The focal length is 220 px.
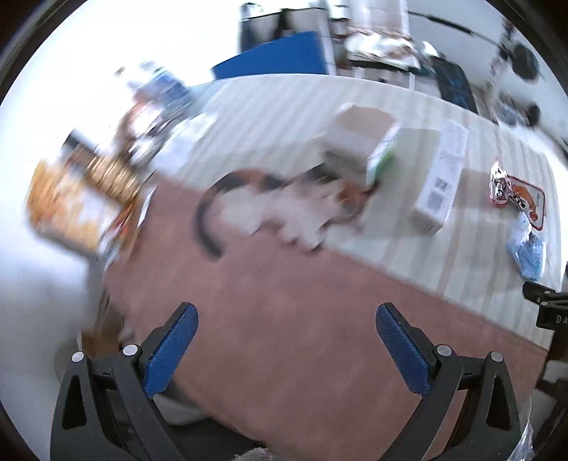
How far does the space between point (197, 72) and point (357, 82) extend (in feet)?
2.155

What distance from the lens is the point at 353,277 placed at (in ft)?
0.867

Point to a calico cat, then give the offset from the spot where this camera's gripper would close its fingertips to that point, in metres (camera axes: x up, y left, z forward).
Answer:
(284, 209), offset (0.079, 0.002, 0.194)

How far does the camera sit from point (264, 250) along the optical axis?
311 millimetres

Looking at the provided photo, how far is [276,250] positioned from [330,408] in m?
0.232

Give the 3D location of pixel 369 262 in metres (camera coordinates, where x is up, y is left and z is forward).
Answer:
(-0.031, -0.108, 0.264)

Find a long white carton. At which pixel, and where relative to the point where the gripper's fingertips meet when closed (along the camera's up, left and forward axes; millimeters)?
(440, 177), offset (121, -216, 108)

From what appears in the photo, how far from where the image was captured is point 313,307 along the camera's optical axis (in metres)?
0.265

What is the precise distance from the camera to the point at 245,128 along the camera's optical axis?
0.418 metres

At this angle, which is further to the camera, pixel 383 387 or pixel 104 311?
pixel 104 311

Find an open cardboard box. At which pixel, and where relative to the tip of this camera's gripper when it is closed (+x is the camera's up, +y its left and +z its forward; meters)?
(358, 131), offset (0.169, -0.091, 0.108)

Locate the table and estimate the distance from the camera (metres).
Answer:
(284, 319), 0.270 metres

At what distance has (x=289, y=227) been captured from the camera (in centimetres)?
31.2

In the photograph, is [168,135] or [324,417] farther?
[168,135]

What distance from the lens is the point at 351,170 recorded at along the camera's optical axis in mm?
283

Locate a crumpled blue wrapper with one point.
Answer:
(527, 250)

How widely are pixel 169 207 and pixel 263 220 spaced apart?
22.3 centimetres

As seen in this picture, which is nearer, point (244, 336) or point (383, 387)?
point (383, 387)

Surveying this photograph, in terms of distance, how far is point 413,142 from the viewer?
11.84 inches

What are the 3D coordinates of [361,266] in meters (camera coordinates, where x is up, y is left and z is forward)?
(-0.035, -0.097, 0.266)

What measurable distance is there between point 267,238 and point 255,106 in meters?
0.335

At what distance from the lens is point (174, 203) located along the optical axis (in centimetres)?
40.5
